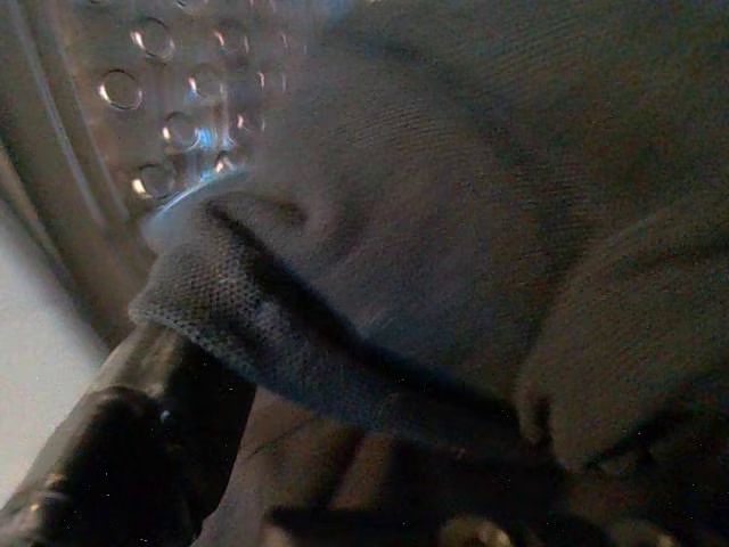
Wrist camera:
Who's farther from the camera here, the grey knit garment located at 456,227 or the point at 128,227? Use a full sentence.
Comparing the point at 128,227 and the grey knit garment located at 456,227, the more distant object is the point at 128,227.
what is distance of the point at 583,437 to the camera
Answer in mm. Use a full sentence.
The point at 583,437 lies at roughly 66 mm from the camera.
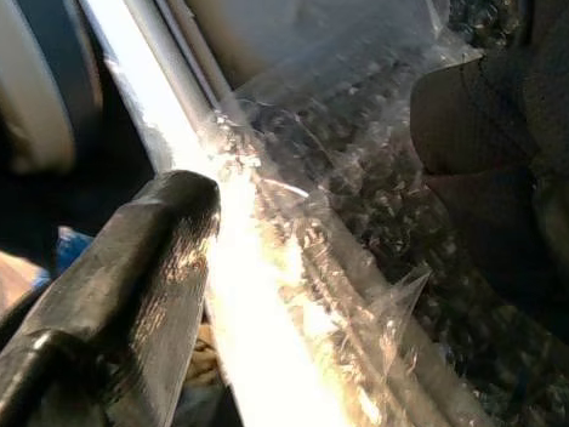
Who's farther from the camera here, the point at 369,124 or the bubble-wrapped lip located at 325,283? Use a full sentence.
Comparing the bubble-wrapped lip located at 325,283 and the point at 369,124, the more distant object is the point at 369,124.
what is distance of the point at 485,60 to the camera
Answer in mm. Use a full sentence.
The point at 485,60 lies at roughly 113 mm from the camera.
